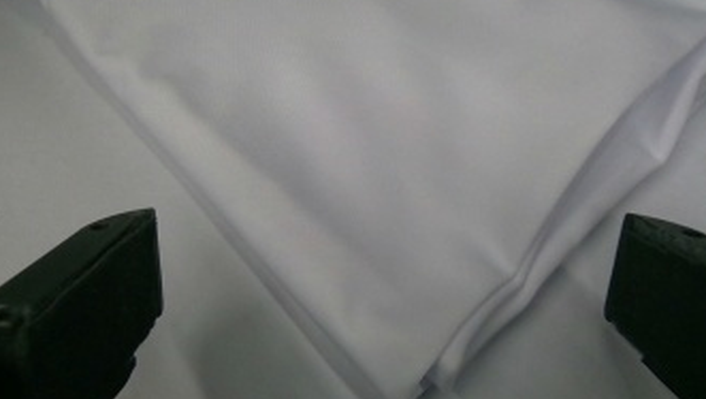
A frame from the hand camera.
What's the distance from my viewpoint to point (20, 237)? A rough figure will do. Point (20, 237) sits about 12cm away.
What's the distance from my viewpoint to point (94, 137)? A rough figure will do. Point (94, 137) sits about 13cm away.
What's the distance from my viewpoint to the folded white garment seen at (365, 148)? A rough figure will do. The folded white garment seen at (365, 148) sits about 12cm away.
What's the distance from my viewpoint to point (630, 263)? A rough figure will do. Point (630, 263) sits about 8cm away.
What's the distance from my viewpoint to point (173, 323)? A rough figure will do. Point (173, 323) sits about 10cm away.
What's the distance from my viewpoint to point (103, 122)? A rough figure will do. Point (103, 122) sits about 13cm away.
